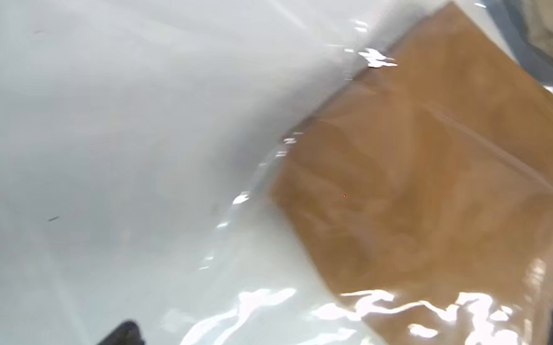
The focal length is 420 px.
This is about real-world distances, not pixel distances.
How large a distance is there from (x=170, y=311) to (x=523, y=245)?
209 mm

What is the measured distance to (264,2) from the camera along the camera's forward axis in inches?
13.17

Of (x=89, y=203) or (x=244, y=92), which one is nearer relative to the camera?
(x=89, y=203)

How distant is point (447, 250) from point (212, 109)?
17.6cm

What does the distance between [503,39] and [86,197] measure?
376 mm

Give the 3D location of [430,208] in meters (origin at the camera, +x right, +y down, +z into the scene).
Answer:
(0.092, 0.020, 0.247)

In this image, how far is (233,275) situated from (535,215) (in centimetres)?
19.1

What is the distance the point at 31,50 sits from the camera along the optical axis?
0.290 meters

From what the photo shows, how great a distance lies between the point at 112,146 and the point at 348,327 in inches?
7.17

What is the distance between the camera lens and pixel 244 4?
33.0cm

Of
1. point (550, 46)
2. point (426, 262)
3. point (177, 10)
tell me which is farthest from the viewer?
point (550, 46)

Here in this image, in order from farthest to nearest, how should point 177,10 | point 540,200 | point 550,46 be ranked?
1. point 550,46
2. point 177,10
3. point 540,200

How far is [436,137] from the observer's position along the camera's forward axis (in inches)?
10.61

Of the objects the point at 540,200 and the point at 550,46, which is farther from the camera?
the point at 550,46

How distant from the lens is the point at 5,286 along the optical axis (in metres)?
0.258

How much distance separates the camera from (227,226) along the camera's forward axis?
0.285 m

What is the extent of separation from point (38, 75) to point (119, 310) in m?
0.144

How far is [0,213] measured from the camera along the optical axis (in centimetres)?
26.5

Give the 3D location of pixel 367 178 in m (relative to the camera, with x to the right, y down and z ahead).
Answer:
(0.055, 0.003, 0.251)

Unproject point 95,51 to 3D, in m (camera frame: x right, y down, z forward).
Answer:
(-0.118, -0.077, 0.298)

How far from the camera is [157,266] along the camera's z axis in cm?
27.3

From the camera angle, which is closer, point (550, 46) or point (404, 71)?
point (404, 71)

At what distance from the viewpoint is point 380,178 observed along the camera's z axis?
252 millimetres
